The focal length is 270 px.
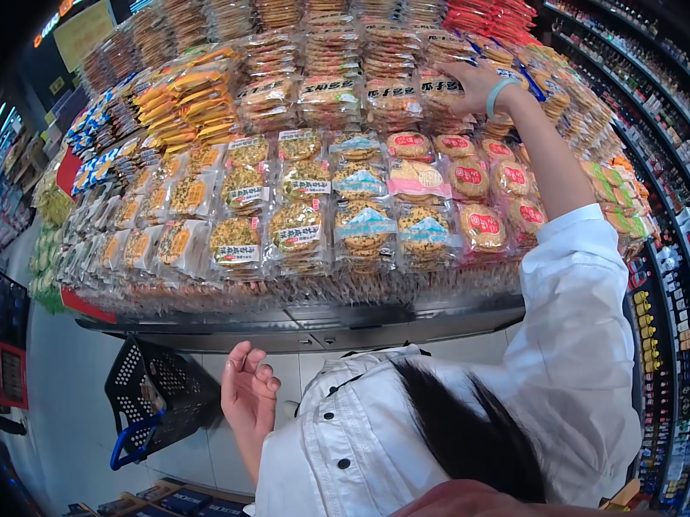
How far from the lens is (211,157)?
0.407 m

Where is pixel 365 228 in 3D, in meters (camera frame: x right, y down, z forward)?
(0.027, -0.039, 0.343)

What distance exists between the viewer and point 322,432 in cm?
22.8

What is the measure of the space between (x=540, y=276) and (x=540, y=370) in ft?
0.409

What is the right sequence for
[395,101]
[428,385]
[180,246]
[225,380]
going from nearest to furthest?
[428,385] → [225,380] → [180,246] → [395,101]

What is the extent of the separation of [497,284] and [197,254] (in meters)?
0.562

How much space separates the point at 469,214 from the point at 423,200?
7.4 cm

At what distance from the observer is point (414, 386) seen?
22.6 centimetres

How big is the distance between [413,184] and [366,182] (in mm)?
69

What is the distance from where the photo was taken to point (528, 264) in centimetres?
26.8

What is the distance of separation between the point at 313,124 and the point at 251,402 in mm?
443

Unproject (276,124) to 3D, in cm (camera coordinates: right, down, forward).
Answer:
(-12.1, -23.3, 41.2)

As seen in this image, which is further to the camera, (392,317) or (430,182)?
(392,317)

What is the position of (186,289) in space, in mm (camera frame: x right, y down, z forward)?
(-294, 52, 428)

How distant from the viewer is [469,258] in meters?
0.367

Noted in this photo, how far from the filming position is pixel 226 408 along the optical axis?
27.5cm

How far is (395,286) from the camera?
19.41 inches

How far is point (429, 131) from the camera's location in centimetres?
42.4

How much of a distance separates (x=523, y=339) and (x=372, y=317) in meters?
0.553

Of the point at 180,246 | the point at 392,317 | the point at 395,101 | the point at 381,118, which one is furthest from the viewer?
the point at 392,317

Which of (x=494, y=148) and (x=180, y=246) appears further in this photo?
(x=494, y=148)

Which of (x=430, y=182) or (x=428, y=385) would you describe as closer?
(x=428, y=385)

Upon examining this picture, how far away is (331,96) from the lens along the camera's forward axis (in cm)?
35.7
